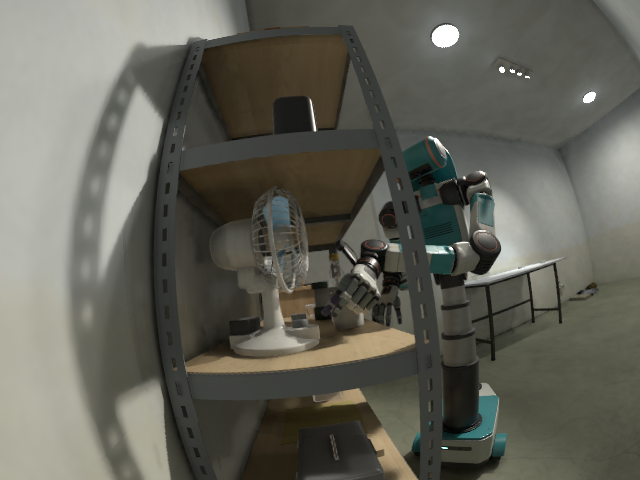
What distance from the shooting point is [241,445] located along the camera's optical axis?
0.48 meters

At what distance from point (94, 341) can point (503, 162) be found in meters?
4.15

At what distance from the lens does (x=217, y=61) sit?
0.50m

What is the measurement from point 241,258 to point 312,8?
1.79 metres

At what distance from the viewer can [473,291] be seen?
7.905 ft

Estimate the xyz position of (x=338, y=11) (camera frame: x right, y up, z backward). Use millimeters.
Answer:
(130, 1609, -1240)

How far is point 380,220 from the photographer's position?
1.04m

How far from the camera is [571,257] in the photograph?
8.583ft

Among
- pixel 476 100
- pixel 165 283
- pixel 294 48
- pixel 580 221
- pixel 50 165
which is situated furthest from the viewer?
pixel 580 221

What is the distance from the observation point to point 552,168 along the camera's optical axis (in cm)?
297.3

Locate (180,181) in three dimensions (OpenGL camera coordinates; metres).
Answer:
(-0.266, 0.112, -0.418)

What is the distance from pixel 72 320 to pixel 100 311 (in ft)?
0.15

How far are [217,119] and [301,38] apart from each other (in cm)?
37.2

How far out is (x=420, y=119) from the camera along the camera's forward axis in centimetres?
260.8

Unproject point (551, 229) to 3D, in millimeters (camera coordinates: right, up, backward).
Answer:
(3565, 162, -2685)

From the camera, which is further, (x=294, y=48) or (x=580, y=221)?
(x=580, y=221)

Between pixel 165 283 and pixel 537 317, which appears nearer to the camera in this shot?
pixel 165 283

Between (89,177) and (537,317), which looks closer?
(89,177)

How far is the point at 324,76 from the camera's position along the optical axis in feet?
2.04

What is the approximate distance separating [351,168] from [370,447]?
0.61 meters

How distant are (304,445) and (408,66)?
102.23 inches

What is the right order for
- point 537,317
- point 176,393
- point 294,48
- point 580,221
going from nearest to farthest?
point 176,393
point 294,48
point 537,317
point 580,221

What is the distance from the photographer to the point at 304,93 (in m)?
0.69
